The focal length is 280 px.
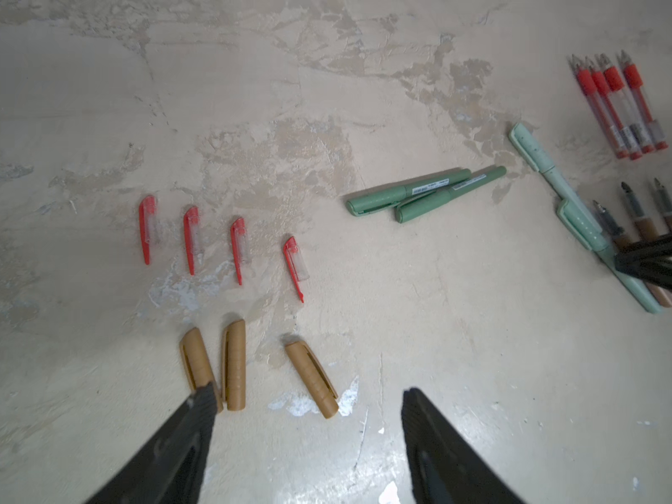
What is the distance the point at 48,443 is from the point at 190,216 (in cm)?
16.9

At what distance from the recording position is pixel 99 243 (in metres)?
0.20

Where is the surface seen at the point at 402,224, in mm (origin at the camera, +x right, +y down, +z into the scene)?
(61, -25, 275)

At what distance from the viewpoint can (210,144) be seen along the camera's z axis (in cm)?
24.2

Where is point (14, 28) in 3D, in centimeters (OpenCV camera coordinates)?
(-28.8, -18.8, 21.8)

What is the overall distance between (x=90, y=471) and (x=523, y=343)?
35.3cm

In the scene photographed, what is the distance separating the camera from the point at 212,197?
23.3 centimetres

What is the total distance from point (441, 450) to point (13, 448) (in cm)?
26.0

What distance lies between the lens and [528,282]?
0.30 meters

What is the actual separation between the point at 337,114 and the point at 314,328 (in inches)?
7.76

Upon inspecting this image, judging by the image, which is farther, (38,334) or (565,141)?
(565,141)

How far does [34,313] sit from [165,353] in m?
0.10

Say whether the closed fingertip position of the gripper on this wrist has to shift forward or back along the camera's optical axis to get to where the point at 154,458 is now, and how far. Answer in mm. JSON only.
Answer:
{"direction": "back", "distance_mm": 36}

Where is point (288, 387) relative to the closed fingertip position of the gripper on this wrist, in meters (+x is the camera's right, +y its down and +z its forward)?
(-0.027, 0.049, 0.123)

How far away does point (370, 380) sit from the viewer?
236 millimetres

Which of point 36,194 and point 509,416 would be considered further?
point 509,416

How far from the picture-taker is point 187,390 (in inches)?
7.83

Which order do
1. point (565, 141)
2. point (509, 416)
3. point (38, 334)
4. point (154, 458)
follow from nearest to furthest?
point (154, 458)
point (38, 334)
point (509, 416)
point (565, 141)

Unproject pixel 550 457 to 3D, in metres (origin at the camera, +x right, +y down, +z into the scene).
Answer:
(0.179, 0.162, 0.264)

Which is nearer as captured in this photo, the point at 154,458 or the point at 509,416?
the point at 154,458

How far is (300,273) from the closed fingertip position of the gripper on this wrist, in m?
0.15

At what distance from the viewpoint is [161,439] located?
0.06 meters

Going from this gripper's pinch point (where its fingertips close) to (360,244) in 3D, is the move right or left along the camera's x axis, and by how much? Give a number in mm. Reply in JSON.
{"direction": "right", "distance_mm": 31}

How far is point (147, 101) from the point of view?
9.27 inches

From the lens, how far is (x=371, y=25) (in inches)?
12.70

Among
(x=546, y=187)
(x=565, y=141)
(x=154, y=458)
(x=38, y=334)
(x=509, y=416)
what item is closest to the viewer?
(x=154, y=458)

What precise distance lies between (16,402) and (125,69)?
262mm
